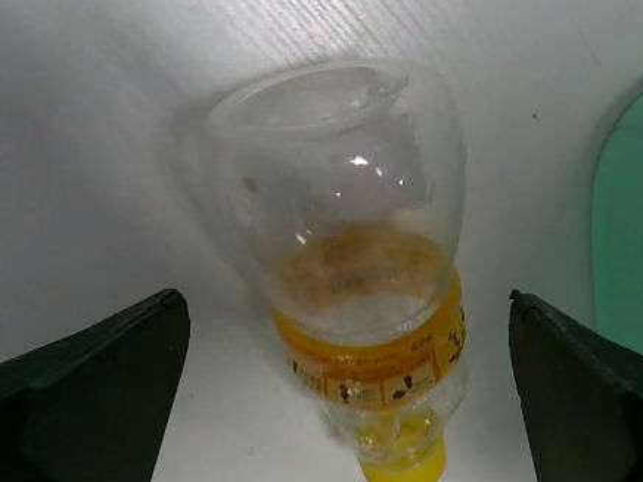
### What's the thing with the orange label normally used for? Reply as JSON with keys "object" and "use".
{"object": "plastic bottle", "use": "holding drinks or other liquids"}

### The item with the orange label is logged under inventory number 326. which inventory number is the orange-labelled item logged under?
326

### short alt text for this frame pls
Clear plastic bottle between black gripper fingers

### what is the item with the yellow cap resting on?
a white surface

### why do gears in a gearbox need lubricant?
It reduces friction and wear between the teeth and helps carry away heat.

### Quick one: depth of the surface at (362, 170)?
around 7.4 in

